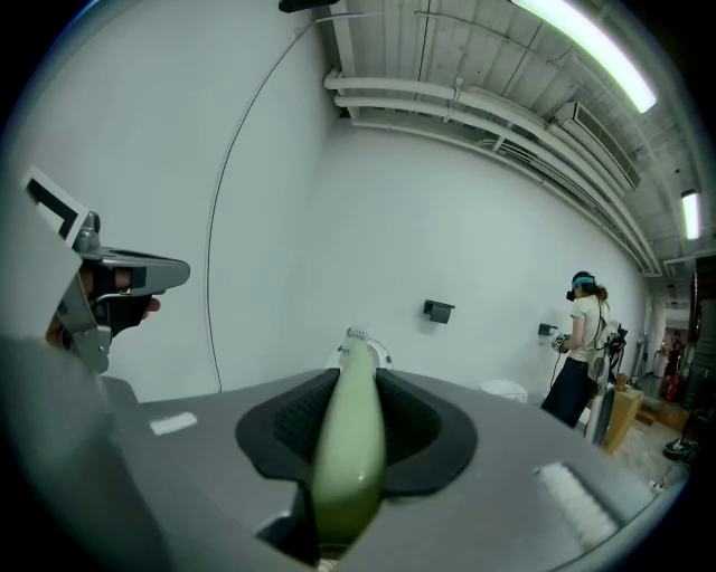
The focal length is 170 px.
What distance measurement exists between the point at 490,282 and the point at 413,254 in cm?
64.1

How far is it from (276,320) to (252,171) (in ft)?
3.135

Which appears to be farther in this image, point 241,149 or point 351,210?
point 351,210

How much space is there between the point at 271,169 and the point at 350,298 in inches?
36.96

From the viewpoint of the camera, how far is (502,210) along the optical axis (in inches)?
42.72

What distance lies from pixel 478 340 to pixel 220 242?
5.430 ft

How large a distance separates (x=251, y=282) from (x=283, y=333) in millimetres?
555

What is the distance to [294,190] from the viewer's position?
3.347ft

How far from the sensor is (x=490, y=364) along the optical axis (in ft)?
3.441

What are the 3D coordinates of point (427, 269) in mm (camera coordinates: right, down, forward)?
(495, -119, 1137)

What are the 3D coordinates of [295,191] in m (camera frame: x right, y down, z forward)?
(-0.427, -0.658, 1.036)

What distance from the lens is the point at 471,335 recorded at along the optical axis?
1.080 m

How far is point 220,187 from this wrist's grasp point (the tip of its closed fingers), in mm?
792

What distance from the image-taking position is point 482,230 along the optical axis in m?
1.101

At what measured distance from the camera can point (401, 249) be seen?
45.76 inches

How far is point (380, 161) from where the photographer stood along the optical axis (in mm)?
1207

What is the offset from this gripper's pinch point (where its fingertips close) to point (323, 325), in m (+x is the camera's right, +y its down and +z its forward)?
(-0.238, 0.231, 1.084)

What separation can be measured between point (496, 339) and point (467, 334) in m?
0.274

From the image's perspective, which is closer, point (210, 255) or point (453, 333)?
point (210, 255)

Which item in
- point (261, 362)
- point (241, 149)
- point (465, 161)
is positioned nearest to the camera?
point (241, 149)

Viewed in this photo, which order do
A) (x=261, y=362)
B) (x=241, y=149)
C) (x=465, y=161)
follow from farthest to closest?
(x=465, y=161)
(x=261, y=362)
(x=241, y=149)

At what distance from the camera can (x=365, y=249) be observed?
1189 mm

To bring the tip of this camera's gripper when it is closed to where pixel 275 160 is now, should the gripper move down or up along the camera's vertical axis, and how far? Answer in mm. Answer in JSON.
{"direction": "up", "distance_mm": 746}

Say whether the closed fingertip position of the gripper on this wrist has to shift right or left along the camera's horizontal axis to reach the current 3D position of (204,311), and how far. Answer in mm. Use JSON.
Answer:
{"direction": "left", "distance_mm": 622}

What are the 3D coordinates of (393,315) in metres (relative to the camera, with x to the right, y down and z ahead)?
(0.246, 0.202, 1.147)

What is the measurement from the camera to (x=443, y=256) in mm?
1128

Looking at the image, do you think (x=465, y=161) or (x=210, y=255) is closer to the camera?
(x=210, y=255)
